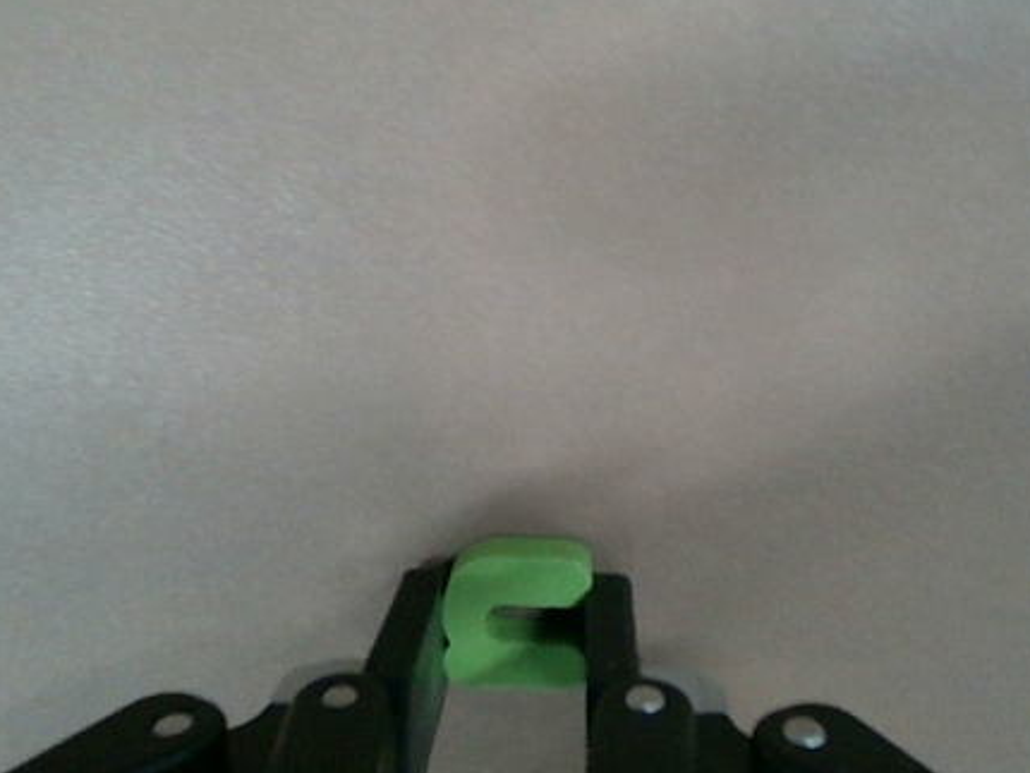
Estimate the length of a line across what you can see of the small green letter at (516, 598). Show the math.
Real size ≈ 2.4 cm
Edge pixels: (516, 537), (516, 688)
Size in pixels = 688 − 537 = 151 px
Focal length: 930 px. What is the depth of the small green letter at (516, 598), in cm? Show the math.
Depth = focal length × real size ÷ size in pixels = 930 × 2.4 ÷ 151 = 14.8 cm
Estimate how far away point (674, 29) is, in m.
0.144
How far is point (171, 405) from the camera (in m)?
0.154
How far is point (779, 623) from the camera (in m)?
0.156
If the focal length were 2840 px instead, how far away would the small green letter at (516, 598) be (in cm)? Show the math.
Depth = focal length × real size ÷ size in pixels = 2840 × 2.4 ÷ 151 = 45.1 cm
